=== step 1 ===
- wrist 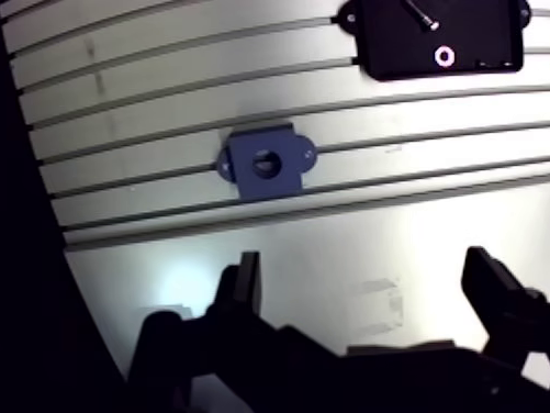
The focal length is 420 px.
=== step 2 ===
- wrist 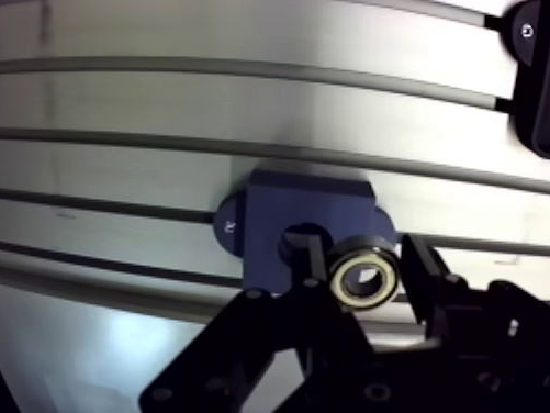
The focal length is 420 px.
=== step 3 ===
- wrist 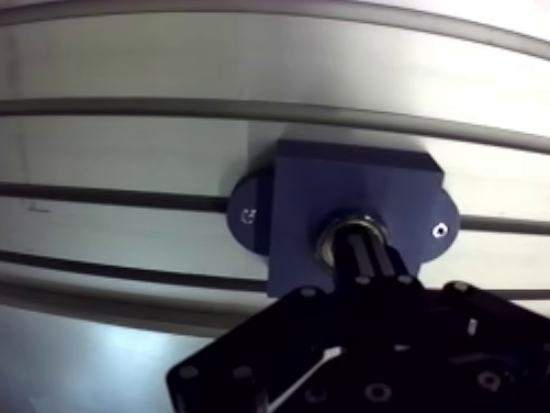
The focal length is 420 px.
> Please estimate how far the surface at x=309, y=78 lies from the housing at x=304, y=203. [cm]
5.6
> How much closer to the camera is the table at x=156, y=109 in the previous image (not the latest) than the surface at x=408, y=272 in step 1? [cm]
29.9
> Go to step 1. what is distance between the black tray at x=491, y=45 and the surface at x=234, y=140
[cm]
32.8
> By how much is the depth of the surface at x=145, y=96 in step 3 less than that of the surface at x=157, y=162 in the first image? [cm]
31.4
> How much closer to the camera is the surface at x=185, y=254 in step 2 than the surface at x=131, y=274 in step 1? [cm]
26.0
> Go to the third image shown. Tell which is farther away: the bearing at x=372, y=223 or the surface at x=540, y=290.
surface at x=540, y=290
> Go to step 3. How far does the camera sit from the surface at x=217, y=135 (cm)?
19.7
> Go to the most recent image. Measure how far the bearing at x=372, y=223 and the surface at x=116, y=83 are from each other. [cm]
13.6
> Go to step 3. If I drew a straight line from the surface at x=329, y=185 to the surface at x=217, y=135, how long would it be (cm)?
5.9
